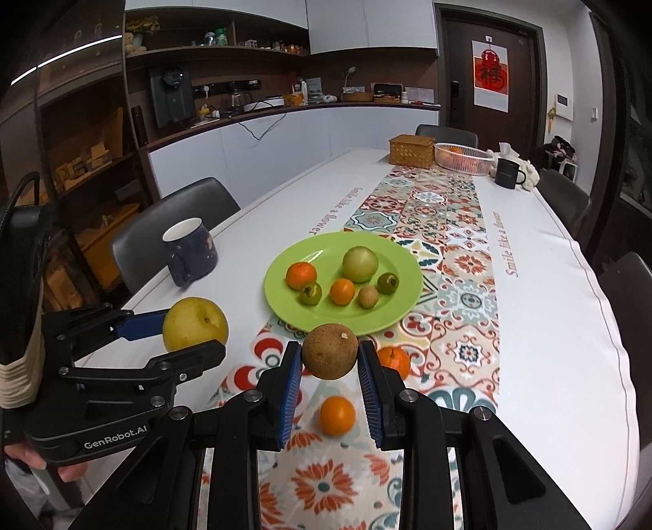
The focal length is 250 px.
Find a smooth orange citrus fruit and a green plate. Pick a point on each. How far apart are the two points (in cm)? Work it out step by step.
Smooth orange citrus fruit: at (336, 413), depth ≈ 19.4 cm
Green plate: at (324, 251), depth ≈ 41.1 cm
Gap in the image plane ≈ 16.1 cm
Depth gap = 41.1 - 19.4 = 21.7 cm
Straight-line distance = √(gap in the image plane² + depth gap²) = √(16.1² + 21.7²) = 27.0 cm
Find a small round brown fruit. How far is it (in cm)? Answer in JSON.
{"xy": [367, 297], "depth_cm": 30.3}
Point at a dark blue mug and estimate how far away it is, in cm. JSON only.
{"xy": [188, 241], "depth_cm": 35.5}
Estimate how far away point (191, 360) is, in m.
0.12
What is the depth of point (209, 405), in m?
0.23
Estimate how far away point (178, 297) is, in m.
0.37
